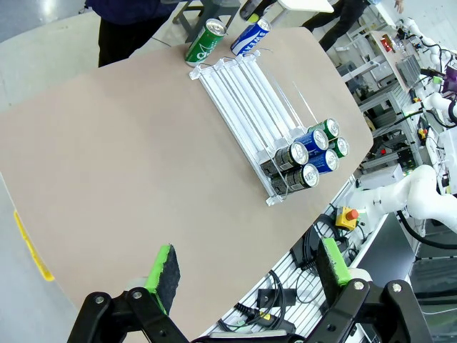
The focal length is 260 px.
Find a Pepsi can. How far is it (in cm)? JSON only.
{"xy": [315, 141], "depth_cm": 56.1}
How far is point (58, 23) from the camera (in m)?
1.256
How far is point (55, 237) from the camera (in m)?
0.376
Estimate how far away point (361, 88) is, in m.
3.044
